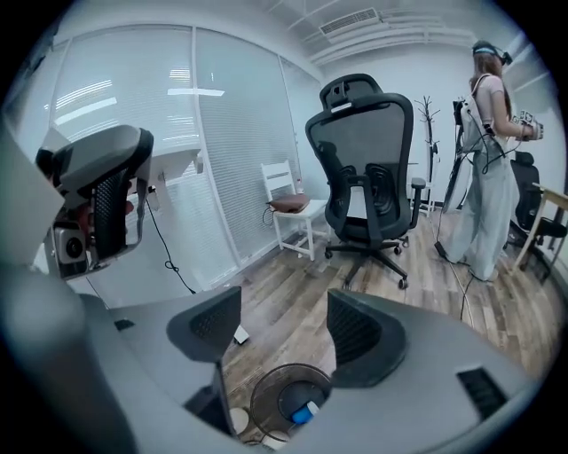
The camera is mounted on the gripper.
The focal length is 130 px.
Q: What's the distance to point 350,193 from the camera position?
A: 0.607m
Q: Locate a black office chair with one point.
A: 364,168
